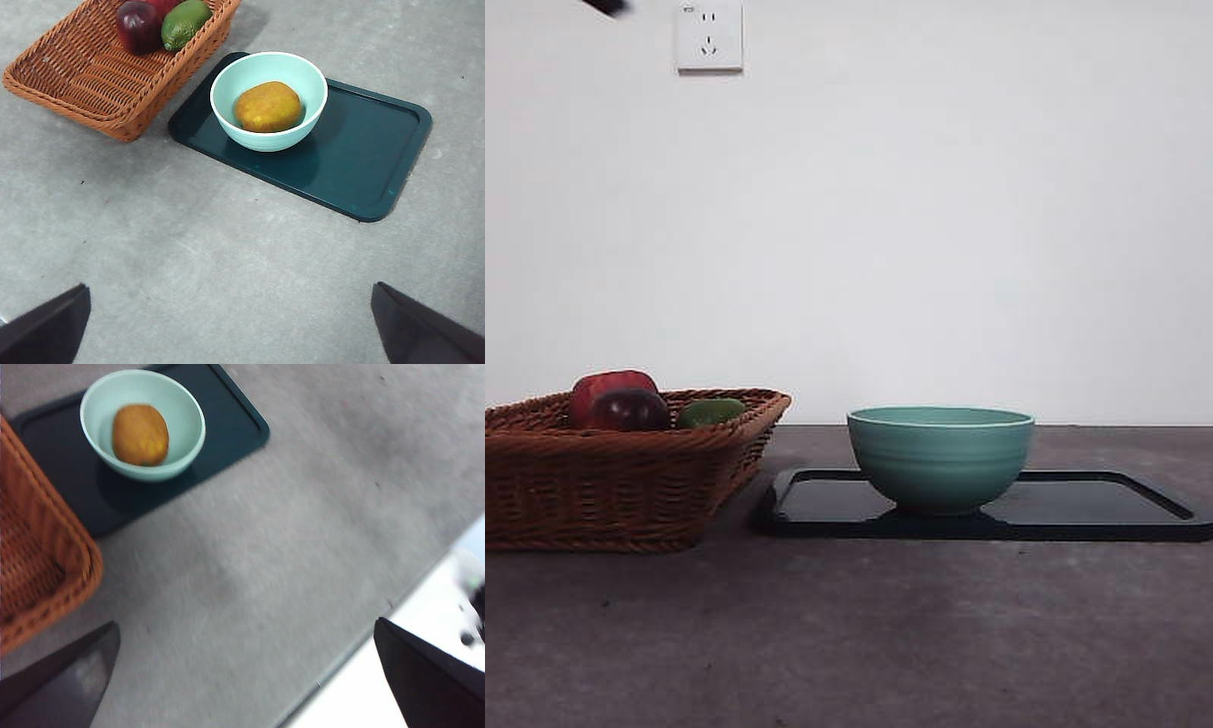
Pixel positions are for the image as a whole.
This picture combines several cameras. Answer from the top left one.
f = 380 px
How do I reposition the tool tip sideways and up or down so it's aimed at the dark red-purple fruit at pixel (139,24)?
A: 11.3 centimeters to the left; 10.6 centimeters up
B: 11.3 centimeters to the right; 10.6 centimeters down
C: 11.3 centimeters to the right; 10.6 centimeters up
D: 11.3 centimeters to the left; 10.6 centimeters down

A

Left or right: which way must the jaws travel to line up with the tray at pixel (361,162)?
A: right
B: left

A

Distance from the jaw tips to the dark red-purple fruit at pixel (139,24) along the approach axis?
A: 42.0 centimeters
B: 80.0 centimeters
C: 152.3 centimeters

A

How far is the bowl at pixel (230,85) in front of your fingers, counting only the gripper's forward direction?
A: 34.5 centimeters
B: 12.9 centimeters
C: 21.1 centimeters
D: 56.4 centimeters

A

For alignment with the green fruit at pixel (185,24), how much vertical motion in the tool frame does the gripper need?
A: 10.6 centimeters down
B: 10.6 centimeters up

B

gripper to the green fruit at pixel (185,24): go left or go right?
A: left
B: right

A

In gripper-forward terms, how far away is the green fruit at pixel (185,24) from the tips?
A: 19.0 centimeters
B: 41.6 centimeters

B

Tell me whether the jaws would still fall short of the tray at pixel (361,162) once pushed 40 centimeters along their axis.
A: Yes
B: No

B

